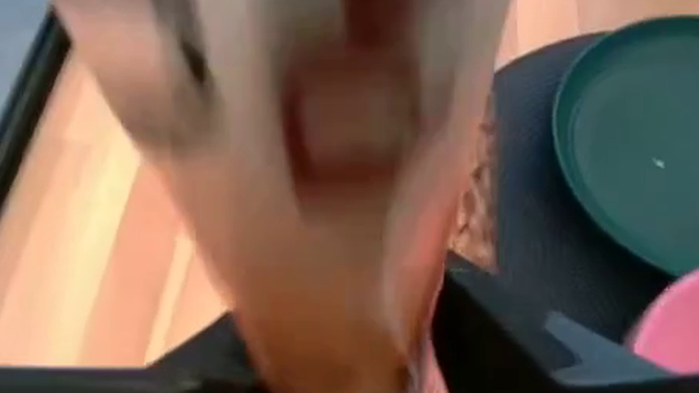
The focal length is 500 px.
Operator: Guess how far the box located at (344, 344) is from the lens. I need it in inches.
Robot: About 2.6 in
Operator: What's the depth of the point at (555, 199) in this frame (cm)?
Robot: About 34.7 cm
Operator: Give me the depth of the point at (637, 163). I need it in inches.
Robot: About 13.6 in
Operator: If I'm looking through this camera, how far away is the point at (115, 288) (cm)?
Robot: About 34.8 cm
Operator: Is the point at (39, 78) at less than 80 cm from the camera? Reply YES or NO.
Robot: YES
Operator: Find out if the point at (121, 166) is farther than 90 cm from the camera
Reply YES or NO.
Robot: NO
